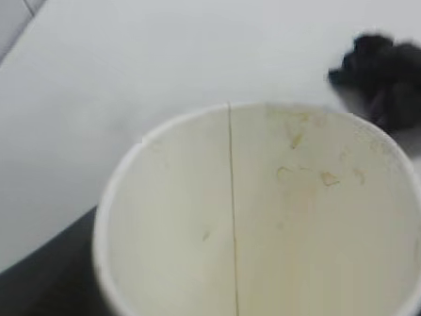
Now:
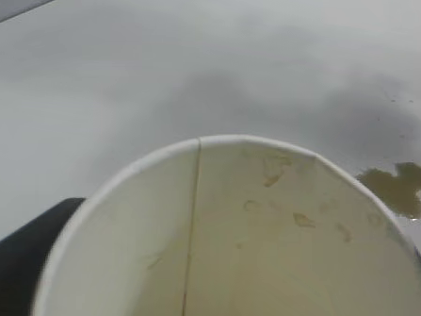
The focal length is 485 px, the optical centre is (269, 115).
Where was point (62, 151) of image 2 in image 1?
out of view
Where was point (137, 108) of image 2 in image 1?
out of view
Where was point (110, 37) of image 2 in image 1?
out of view
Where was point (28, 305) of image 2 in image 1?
on the gripper
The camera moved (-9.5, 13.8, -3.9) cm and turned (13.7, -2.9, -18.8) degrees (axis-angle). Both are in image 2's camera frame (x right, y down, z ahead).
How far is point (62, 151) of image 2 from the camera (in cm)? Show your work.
Same point in image 1: out of view, so can't triangulate
Estimated depth: about 26.8 cm
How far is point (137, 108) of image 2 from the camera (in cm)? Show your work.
Same point in image 1: out of view, so can't triangulate
Estimated depth: about 30.3 cm
